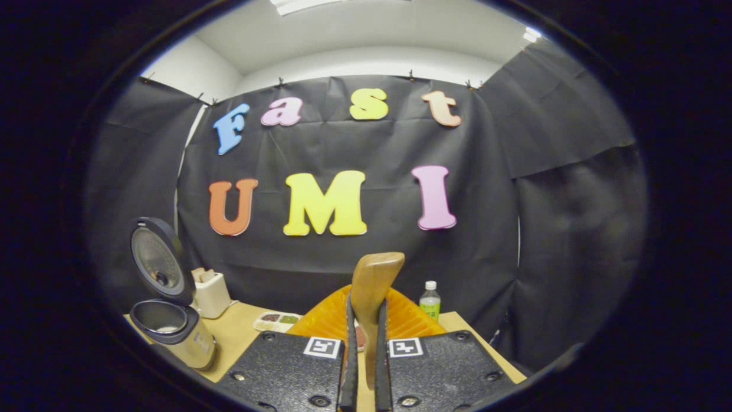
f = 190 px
Question: distance camera point (232, 169)
In metres, please. Reply in plain English.
Answer: Looks like 0.787 meters.

Question: Find the real distance, not the image one, between point (232, 169) and point (335, 177). In metres, please. Reply in plain English.
Answer: Somewhere around 0.569 meters.

Question: Tell me how far into the scene point (252, 301) sits, measured from the camera. In metres, please. Reply in plain English.
Answer: Point (252, 301) sits about 0.675 meters away.

Question: What's the camera's distance to point (382, 301)? In metres, please. Reply in plain English.
Answer: It's 0.104 meters away.

Question: I need to know if point (335, 177) is closer than 0.4 meters to the camera. Yes or no?
Answer: no

Question: What's the camera depth reading for point (442, 236)? In metres, please. Reply in plain English.
Answer: I'd say 0.749 meters.

Question: Find the depth of point (475, 281). In metres, please. Reply in plain English.
Answer: About 0.696 meters.

